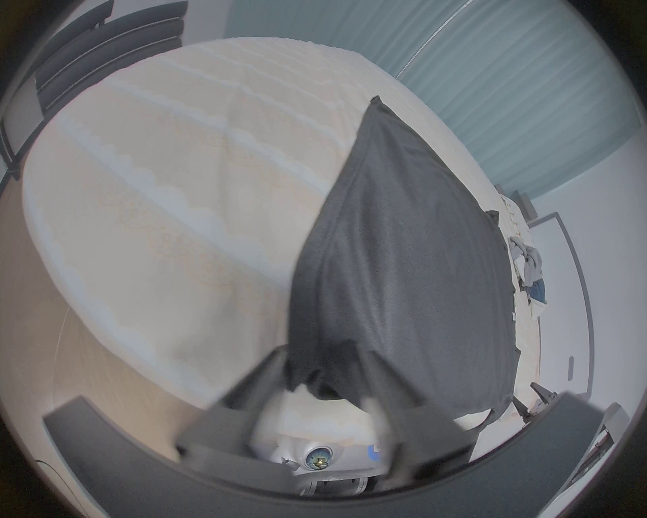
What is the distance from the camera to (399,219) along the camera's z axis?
0.499 feet

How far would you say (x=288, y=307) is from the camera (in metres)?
0.093

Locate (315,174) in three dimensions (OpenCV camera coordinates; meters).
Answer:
(-0.005, -0.068, 0.131)

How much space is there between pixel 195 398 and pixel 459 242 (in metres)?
0.312

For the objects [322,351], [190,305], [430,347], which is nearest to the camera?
[190,305]

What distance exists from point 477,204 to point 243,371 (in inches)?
21.70

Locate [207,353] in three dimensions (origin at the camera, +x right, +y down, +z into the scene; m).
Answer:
(-0.056, 0.046, 0.070)

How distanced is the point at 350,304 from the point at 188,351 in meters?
0.093

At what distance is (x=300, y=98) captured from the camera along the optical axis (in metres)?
0.168

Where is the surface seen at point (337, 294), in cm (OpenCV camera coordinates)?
(0.9, 2.1, 10.5)

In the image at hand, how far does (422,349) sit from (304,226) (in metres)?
0.134

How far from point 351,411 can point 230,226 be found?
0.444 feet

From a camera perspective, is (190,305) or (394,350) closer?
(190,305)

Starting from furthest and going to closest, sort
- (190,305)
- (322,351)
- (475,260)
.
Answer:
(475,260), (322,351), (190,305)

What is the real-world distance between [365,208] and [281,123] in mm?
112

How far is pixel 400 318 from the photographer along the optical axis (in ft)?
0.393

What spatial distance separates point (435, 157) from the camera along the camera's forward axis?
0.290 meters

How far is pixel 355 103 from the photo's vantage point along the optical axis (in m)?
0.225

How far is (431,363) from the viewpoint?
12.2 centimetres

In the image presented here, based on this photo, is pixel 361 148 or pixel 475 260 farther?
pixel 475 260

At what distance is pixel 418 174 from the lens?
20.9 cm

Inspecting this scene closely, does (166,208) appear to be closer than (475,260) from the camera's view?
Yes

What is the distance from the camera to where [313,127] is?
153mm
